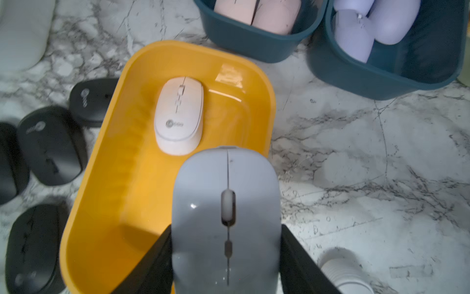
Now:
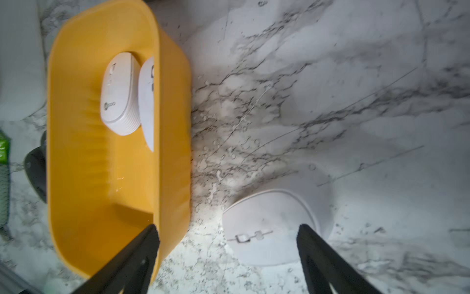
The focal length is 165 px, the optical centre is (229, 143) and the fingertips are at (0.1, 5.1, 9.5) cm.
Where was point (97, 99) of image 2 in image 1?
[148, 111]
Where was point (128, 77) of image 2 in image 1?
[199, 106]
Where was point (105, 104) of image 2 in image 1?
[169, 122]
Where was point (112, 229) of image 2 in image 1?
[116, 252]
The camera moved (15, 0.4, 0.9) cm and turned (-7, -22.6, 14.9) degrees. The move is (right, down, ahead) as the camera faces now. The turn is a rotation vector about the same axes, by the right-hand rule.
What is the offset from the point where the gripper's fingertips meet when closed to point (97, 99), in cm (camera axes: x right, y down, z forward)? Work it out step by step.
Match in image 1: (148, 111)
Lens distortion: small
With the camera's turn undone = (148, 111) rotated by (7, 22.6, -14.9) degrees = (210, 106)
Parallax in x = 210 - 97 = 113 px
Pixels from centre = 210 - 229 = -19 px
Depth = (focal length * move right - pixels from centre * move ahead) / parallax = (165 * 15 - (-19) * 0.9) / 113 = (2475 - (-17.1)) / 113 = 2492.1 / 113 = 22.1 cm
Right of the camera: about -17.7 cm
Down from the camera: about -5.4 cm
Offset = (right, down, depth) - fingertips = (-17.7, -5.4, 22.1) - (0.1, 5.1, 9.5) = (-17.8, -10.5, 12.6) cm
Would the fingertips close on that exact spot? no
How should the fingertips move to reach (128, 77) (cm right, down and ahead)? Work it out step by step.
Match in image 1: (199, 106)
Lens distortion: small
With the camera's turn undone = (199, 106) rotated by (7, 22.6, -14.9) degrees = (253, 85)
Parallax in x = 253 - 128 = 125 px
Pixels from centre = 253 - 229 = 24 px
Depth = (focal length * move right - pixels from centre * move ahead) / parallax = (165 * 15 - 24 * 0.9) / 125 = (2475 - 21.6) / 125 = 2453.4 / 125 = 19.6 cm
Right of the camera: about -11.9 cm
Down from the camera: about -7.4 cm
Offset = (right, down, depth) - fingertips = (-11.9, -7.4, 19.6) - (0.1, 5.1, 9.5) = (-12.0, -12.5, 10.1) cm
Would the fingertips close on that exact spot? no
